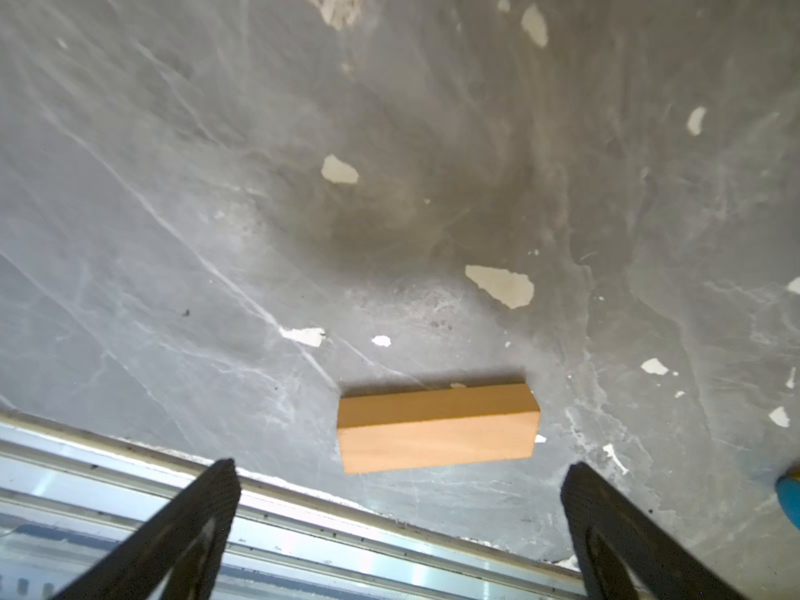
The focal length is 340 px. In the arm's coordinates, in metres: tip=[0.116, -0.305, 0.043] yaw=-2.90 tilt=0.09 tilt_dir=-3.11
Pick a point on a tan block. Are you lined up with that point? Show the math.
Tan block: pixel (435, 428)
Spot straight below the gripper: (385, 378)
Gap right in the picture ≈ 0.017 m
Gap up in the picture ≈ -0.009 m
Picture right, in the arm's axes = (cos(yaw), sin(yaw)) = (cos(-2.90), sin(-2.90)) = (-0.971, -0.239)
Picture up, in the arm's axes = (-sin(yaw), cos(yaw)) = (0.239, -0.971)
Move = gap right * picture right + gap up * picture up = 0.017 * (-0.971, -0.239) + (-0.009) * (0.239, -0.971) = (-0.019, 0.005) m
New position = tip + move = (0.116, -0.305) + (-0.019, 0.005) = (0.097, -0.300) m
Distance to move = sqrt((-0.019)^2 + 0.005^2) = 0.01965 m
Lined up (within 0.02 m)? 0.01965 < 0.02, so yes
